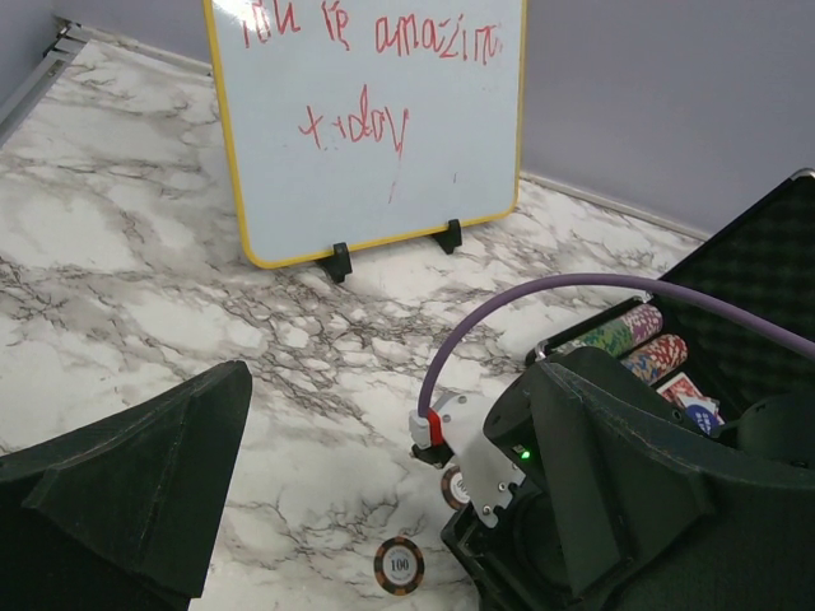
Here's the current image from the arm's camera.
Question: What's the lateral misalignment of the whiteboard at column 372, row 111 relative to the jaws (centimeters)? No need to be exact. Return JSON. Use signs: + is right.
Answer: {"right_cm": -3}

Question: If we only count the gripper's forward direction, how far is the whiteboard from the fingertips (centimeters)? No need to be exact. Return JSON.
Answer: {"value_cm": 37}

